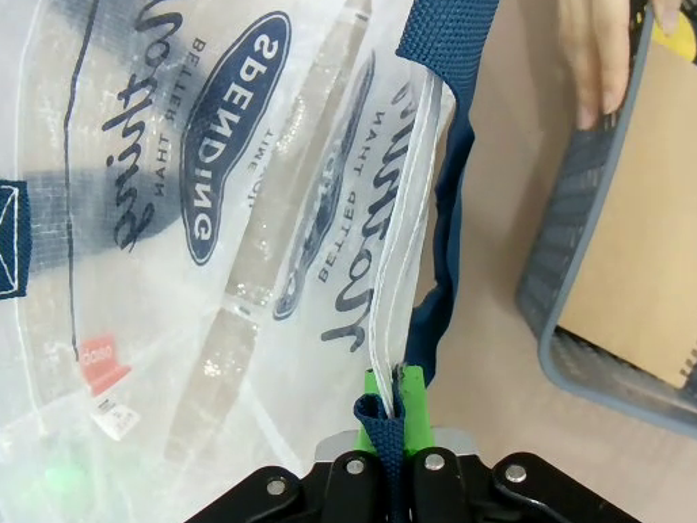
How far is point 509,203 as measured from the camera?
1.138 ft

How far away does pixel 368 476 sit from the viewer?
9.6 cm

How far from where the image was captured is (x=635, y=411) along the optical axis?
8.88 inches

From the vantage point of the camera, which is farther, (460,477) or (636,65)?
(636,65)

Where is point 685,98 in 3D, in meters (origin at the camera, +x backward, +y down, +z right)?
(-0.293, -0.125, 0.255)

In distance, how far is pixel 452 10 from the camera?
4.14 inches

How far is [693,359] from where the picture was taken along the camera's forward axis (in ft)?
1.046

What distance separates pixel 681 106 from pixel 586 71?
0.129m

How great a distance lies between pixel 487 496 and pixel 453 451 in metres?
0.016

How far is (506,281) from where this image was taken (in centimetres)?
35.4

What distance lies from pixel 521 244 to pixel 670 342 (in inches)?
5.78

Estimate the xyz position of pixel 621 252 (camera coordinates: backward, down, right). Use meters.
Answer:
(-0.317, -0.007, 0.199)

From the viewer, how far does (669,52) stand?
0.288 m

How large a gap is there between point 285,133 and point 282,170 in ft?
0.084

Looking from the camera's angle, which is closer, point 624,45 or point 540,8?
point 624,45

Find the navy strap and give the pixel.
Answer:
[459,18]

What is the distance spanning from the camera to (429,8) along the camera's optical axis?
0.103 m

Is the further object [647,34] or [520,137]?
[520,137]
